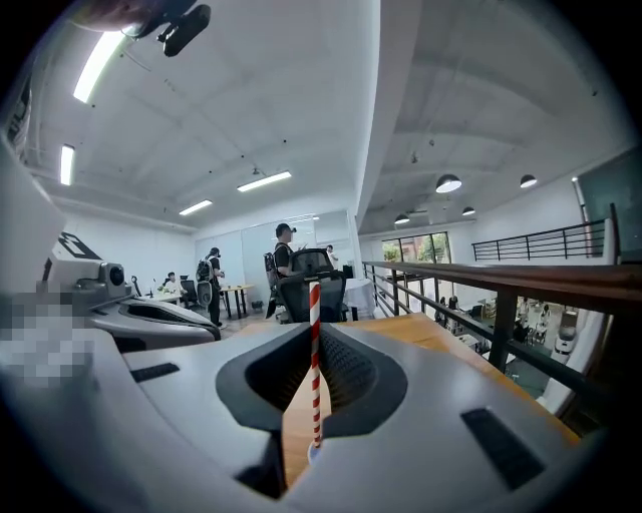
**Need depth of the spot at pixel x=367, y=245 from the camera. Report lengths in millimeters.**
About 5684 mm

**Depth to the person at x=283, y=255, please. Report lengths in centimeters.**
About 172.7 cm

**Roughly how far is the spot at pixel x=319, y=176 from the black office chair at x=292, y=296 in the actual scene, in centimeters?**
About 348.6 cm

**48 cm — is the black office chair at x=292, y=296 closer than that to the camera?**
No

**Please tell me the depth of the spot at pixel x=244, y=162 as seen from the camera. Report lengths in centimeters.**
About 301.6 cm

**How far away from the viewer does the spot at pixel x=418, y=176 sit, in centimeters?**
About 386.4 cm

